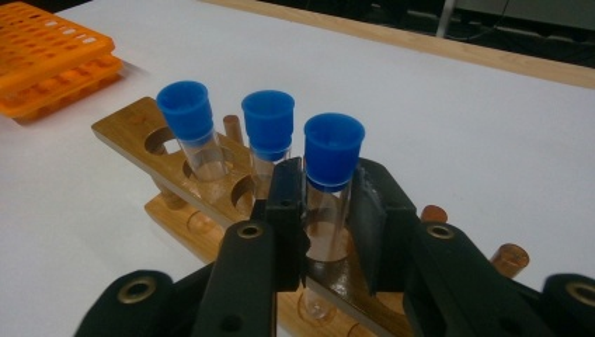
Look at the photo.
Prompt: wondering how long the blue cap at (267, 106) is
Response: Approximately 1.9 cm.

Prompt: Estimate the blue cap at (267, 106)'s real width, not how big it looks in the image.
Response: I'd put it at 1.3 cm.

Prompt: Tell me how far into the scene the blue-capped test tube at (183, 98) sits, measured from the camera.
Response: 10.2 cm or so.

